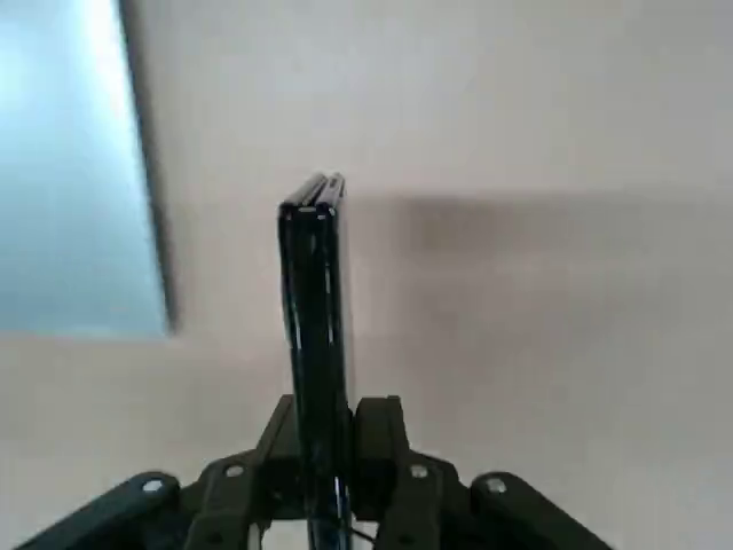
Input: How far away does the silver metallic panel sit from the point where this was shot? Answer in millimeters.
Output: approx. 260 millimetres
